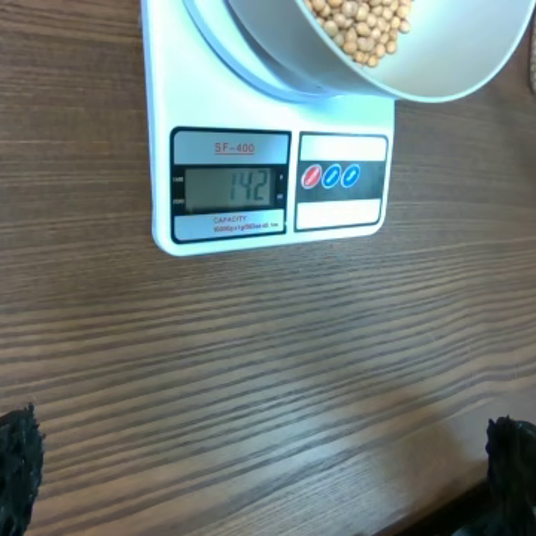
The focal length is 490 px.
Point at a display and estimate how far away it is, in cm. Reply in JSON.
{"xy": [224, 188], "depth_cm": 24.2}
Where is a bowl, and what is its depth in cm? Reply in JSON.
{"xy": [459, 43], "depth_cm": 23.5}
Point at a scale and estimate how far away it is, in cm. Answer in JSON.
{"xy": [270, 148], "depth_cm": 25.1}
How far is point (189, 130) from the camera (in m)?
0.225
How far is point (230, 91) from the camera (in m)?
0.231
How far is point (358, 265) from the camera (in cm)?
32.4
